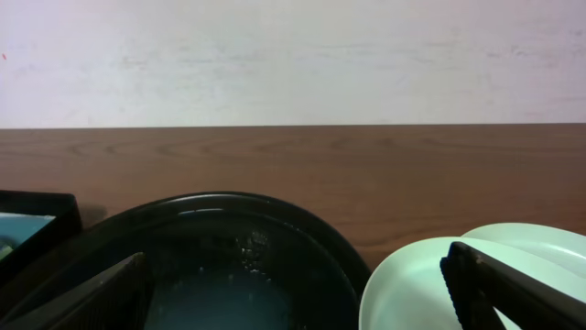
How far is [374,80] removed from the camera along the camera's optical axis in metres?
0.563

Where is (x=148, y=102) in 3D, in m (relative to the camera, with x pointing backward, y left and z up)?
(-0.634, 0.303, 0.131)

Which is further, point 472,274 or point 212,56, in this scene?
point 212,56

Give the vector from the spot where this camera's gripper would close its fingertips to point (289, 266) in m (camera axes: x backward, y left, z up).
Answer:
(-0.208, 0.000, -0.070)

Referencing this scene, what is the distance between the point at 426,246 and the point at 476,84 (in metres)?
0.429

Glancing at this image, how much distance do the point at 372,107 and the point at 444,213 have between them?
0.284 meters

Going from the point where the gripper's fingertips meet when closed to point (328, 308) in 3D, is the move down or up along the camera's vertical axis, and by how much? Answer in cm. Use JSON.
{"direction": "down", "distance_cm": 9.2}

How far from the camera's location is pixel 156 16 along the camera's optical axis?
0.551m

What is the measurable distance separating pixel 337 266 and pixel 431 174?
230 mm

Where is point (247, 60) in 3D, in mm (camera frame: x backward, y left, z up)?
(-569, 82, 198)

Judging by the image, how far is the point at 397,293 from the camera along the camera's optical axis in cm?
24.1

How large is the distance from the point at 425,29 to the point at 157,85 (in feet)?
1.728

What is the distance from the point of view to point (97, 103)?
2.130 feet

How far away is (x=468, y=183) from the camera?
41.0 centimetres

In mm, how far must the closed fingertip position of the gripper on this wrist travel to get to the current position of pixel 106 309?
51

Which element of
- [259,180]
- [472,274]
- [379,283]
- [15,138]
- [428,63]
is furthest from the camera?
[15,138]

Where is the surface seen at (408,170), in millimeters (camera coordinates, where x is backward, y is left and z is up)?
(-450, -180, -11)

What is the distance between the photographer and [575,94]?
54.0 cm

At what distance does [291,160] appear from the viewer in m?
0.496

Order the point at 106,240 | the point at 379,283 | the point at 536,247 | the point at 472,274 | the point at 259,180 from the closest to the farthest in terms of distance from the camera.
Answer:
the point at 472,274
the point at 379,283
the point at 536,247
the point at 106,240
the point at 259,180

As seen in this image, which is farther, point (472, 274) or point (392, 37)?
point (392, 37)

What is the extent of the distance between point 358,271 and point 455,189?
8.22 inches

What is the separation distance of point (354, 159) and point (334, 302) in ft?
0.884

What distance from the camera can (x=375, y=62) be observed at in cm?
54.7

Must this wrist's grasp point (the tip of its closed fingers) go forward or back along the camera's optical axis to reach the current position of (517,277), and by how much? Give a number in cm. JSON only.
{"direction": "back", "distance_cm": 2.6}

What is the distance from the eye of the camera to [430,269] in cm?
25.7

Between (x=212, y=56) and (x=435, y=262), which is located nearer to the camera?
(x=435, y=262)
